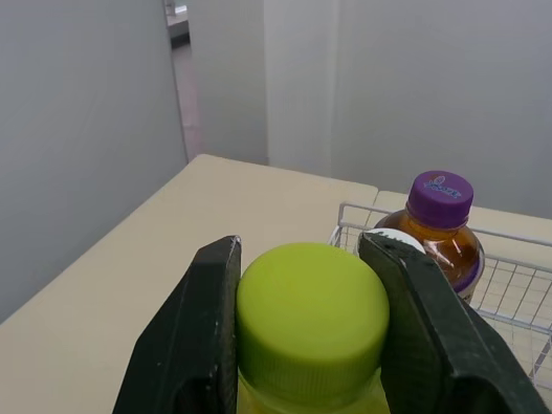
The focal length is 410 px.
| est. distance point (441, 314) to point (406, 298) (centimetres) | 0.7 |
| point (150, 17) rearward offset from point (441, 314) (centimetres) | 69.8 |
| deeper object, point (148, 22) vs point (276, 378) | point (148, 22) |
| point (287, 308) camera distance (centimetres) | 7.6 |
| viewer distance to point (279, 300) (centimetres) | 7.8 |
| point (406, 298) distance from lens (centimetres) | 7.1 |
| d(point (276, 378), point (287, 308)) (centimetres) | 1.3 |
